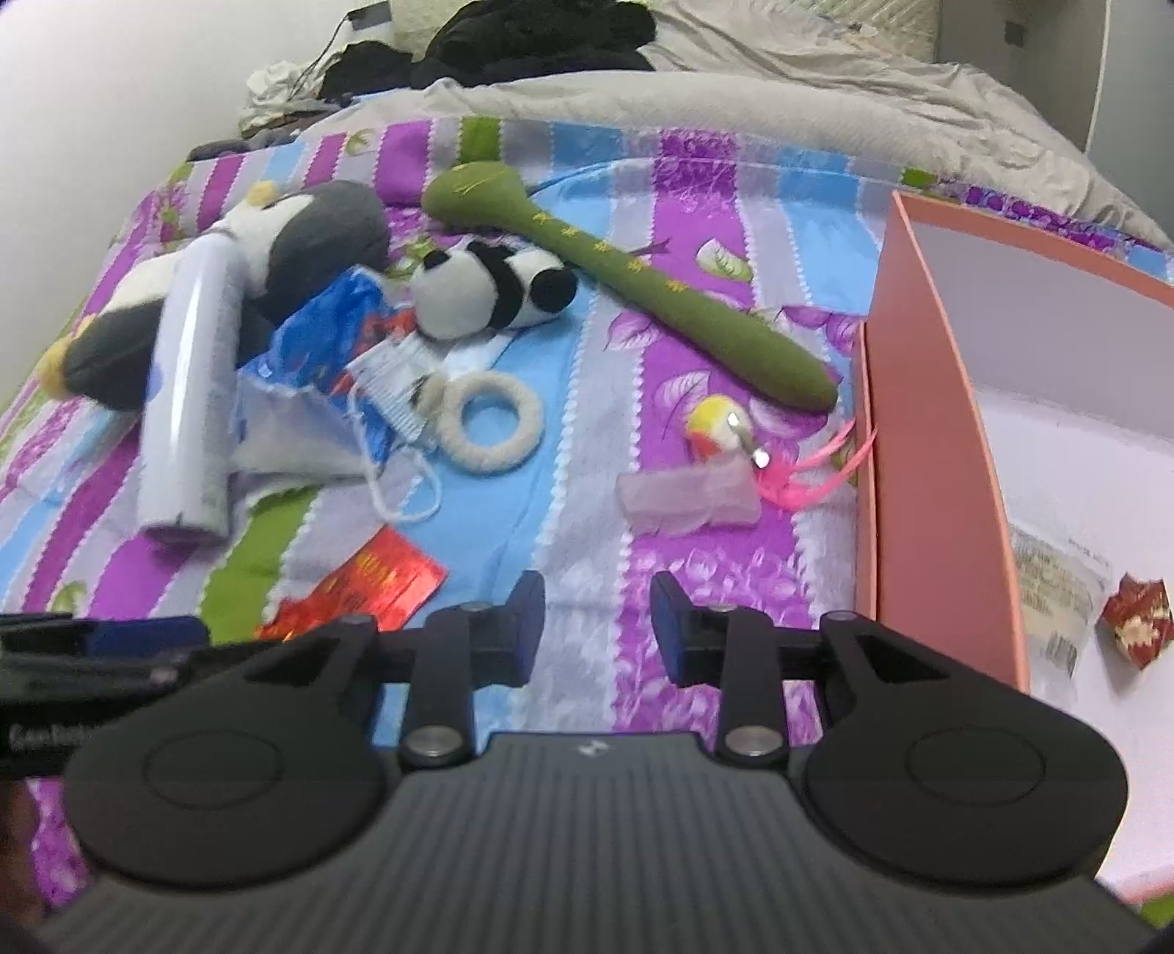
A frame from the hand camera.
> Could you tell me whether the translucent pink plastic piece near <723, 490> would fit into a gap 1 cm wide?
nope
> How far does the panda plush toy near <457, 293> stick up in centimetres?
5.1 cm
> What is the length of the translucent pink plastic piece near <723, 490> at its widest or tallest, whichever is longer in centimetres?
6.4 cm
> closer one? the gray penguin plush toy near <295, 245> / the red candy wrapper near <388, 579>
the red candy wrapper
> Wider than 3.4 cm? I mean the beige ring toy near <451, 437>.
yep
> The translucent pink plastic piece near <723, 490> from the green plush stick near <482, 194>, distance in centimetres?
36.2 cm
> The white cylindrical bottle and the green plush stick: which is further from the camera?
the green plush stick
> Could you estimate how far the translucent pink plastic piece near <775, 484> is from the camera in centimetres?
24.9 cm
